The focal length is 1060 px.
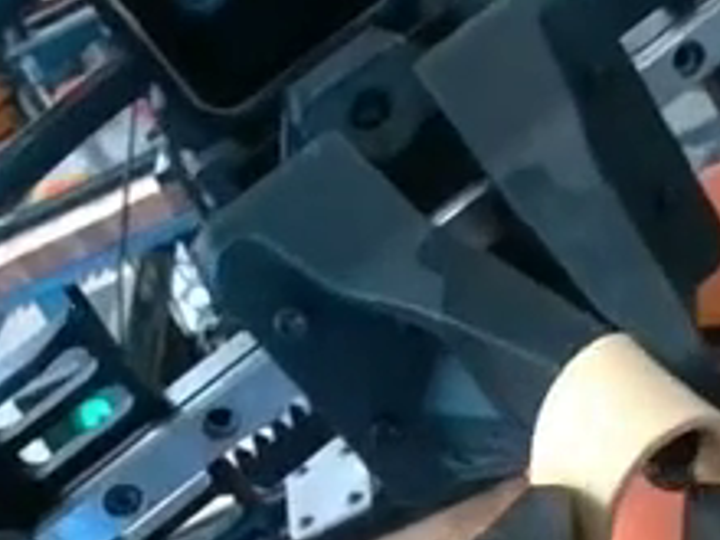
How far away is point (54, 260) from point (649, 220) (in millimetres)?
1575

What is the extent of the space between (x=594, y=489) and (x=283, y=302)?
0.071 m

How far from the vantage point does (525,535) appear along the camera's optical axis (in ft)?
0.290

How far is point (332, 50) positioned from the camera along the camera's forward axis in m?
0.189

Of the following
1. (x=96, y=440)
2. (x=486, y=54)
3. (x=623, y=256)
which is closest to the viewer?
(x=623, y=256)

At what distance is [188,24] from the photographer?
180 mm

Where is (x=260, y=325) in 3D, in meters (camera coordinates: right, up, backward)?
(-0.014, -0.009, -0.163)

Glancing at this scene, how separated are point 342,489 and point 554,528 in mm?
538

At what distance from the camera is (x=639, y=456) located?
0.101 meters

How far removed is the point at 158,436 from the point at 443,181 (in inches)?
2.46

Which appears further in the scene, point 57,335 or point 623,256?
point 57,335

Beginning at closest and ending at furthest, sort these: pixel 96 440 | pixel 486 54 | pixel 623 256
pixel 623 256 → pixel 486 54 → pixel 96 440

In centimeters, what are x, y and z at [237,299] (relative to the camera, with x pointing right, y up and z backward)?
(-1.7, -0.5, -16.2)

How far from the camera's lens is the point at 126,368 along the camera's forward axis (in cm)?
18.1

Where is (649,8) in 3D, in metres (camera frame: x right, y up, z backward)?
(0.051, 0.046, -0.185)

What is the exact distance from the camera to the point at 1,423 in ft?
0.586

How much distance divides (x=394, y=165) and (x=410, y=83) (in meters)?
0.014

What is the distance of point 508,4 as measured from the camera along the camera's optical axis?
158 mm

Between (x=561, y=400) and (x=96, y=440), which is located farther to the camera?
(x=96, y=440)

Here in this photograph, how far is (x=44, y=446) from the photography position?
7.08 inches

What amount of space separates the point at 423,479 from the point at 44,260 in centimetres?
155.9

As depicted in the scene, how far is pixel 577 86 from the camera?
159mm
